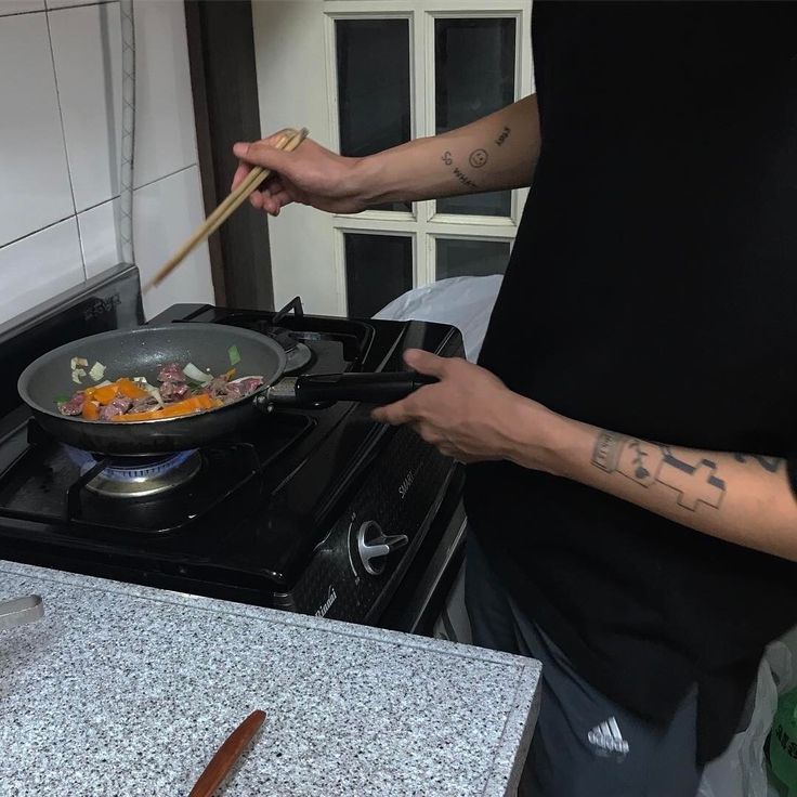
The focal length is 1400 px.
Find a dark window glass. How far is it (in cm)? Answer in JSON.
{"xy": [473, 90], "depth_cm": 191.2}
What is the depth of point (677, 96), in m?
1.188
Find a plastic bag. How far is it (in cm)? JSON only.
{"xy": [451, 306], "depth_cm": 189.5}
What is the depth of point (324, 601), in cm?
129.1
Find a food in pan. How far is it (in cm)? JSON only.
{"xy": [154, 399], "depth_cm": 144.8}
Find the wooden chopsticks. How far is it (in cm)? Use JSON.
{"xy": [226, 206], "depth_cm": 139.9}
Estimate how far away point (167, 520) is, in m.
1.301
